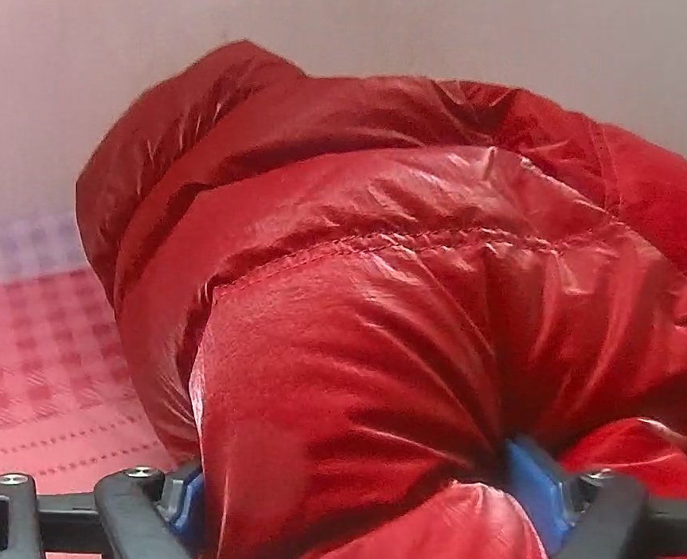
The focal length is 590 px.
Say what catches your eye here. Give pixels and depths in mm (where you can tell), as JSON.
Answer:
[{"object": "shiny red puffer jacket", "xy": [422, 267]}, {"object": "pale wall", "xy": [145, 13], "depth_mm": 417}]

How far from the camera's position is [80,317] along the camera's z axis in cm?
40.7

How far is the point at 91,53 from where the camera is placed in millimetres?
414

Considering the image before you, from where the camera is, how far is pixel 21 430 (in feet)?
1.010

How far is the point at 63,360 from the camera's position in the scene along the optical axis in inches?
14.48
